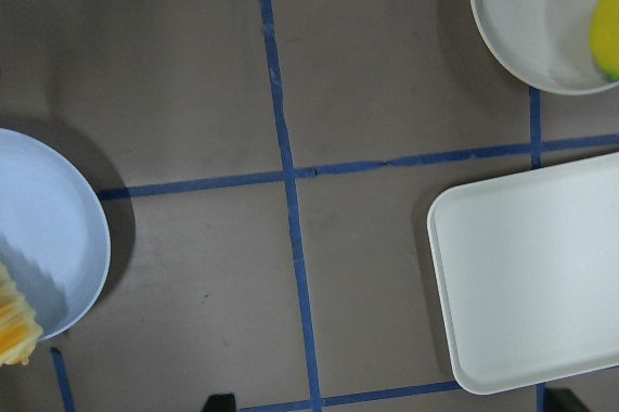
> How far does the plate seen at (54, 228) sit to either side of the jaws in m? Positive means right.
-0.288
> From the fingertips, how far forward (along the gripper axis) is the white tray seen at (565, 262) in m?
0.347
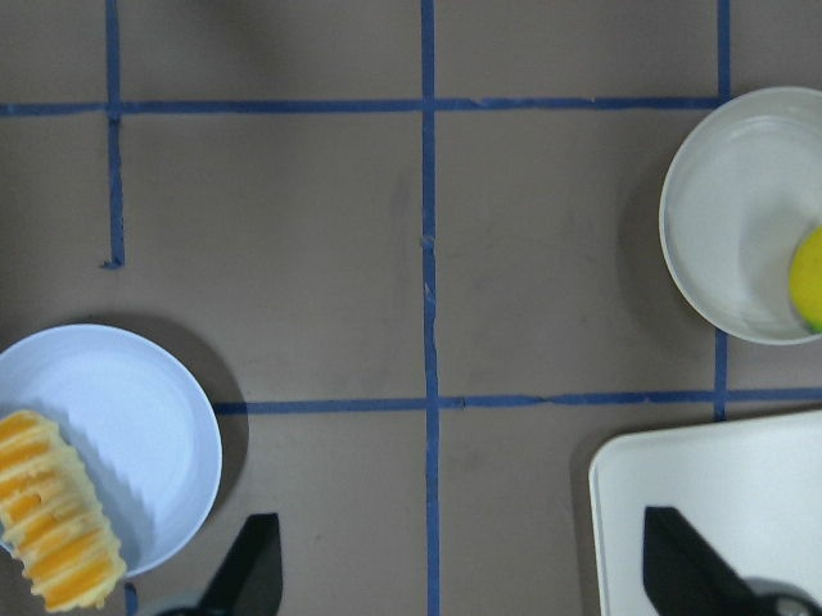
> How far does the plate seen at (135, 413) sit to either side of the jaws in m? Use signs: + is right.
-0.235
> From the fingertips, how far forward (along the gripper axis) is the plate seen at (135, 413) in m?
0.310
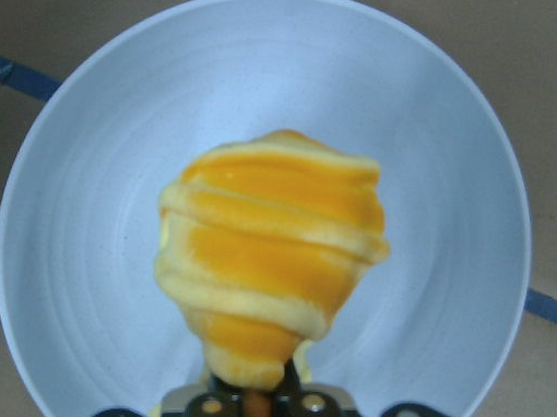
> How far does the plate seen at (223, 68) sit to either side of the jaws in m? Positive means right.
-0.007
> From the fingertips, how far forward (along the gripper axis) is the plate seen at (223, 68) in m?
0.050
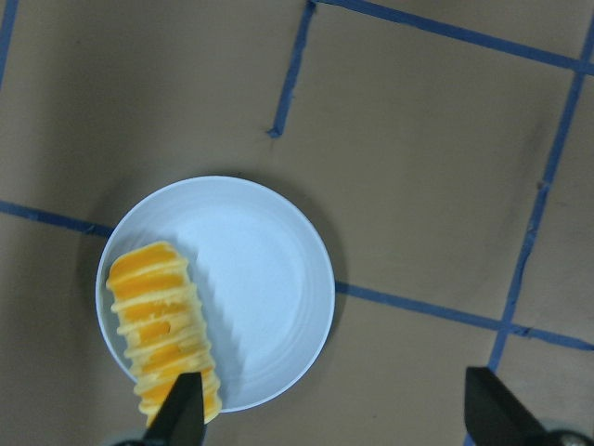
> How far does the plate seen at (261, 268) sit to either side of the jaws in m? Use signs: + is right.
-0.047
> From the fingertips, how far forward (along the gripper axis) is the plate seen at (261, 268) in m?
0.224
